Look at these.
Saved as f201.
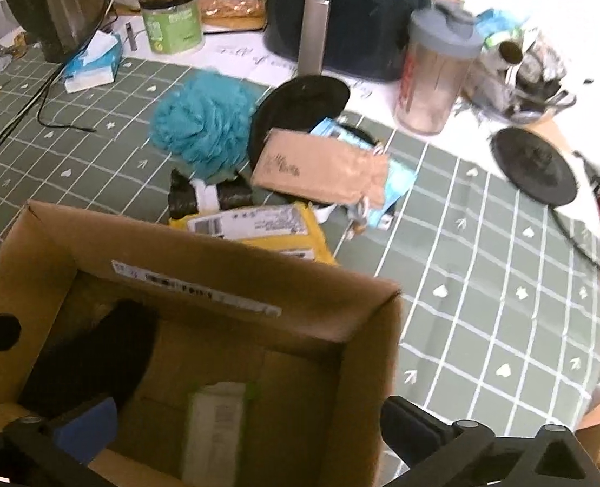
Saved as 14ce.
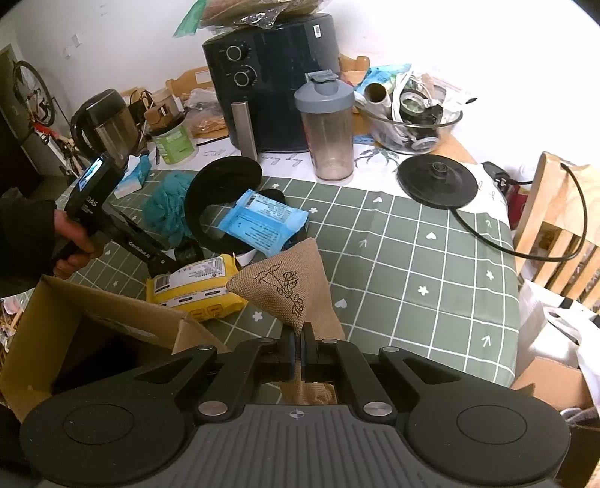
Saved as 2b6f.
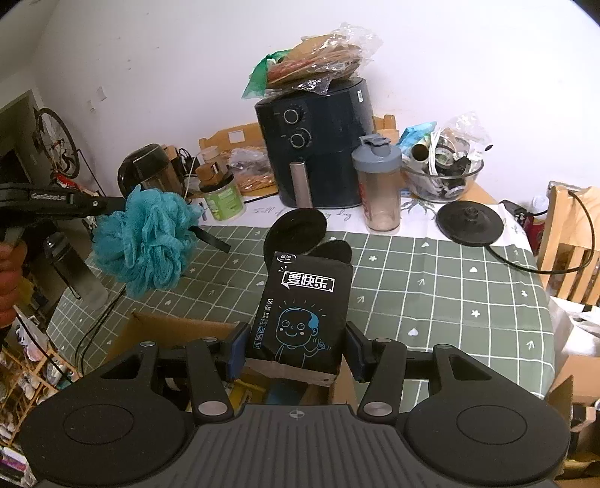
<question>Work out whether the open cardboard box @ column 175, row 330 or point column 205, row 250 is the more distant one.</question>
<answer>point column 205, row 250</answer>
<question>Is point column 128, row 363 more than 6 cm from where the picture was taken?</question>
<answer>yep</answer>
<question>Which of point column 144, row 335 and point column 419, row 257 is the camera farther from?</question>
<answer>point column 419, row 257</answer>
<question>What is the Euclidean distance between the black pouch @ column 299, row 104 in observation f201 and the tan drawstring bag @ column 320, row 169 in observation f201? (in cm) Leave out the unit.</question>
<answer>9.7</answer>
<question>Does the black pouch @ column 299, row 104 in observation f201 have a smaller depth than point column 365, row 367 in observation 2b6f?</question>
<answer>nope</answer>
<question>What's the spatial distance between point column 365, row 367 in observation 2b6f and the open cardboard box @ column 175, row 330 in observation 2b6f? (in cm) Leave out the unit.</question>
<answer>25.7</answer>
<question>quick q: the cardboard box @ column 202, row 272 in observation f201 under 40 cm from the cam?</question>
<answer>yep</answer>
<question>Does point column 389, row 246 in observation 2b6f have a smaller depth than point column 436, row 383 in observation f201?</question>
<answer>nope</answer>
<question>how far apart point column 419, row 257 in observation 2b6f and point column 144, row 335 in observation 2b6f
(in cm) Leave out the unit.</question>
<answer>45.9</answer>
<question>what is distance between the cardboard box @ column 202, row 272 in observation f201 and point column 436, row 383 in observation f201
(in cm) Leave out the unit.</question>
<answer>24.5</answer>
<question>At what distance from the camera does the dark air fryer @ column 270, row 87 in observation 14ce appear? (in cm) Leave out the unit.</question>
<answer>44.0</answer>
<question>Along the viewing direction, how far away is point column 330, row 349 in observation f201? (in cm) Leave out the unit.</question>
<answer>30.8</answer>
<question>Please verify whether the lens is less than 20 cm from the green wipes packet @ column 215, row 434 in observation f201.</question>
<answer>nope</answer>
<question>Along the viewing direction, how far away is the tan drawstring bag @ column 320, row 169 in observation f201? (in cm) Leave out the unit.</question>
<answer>38.6</answer>
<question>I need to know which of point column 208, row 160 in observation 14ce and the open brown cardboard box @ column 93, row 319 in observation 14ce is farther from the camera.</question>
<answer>point column 208, row 160 in observation 14ce</answer>
